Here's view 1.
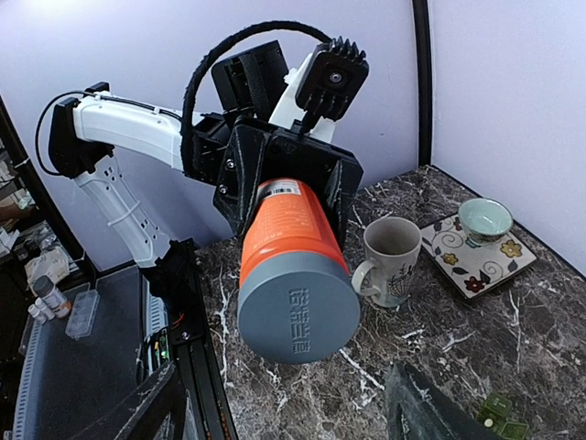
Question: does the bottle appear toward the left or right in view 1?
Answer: left

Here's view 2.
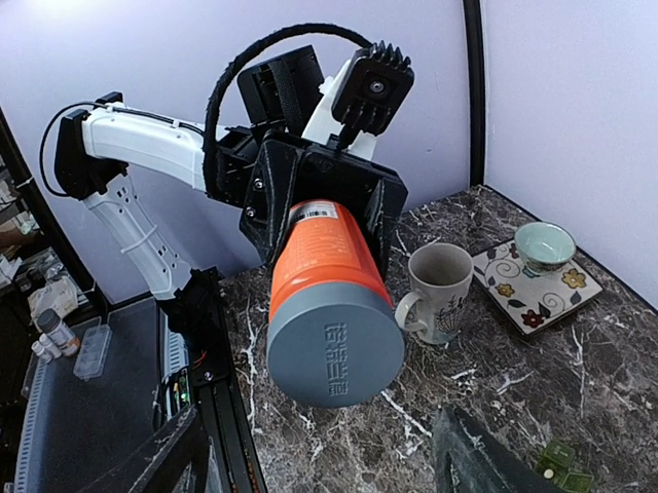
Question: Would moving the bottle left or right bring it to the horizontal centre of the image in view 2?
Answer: right

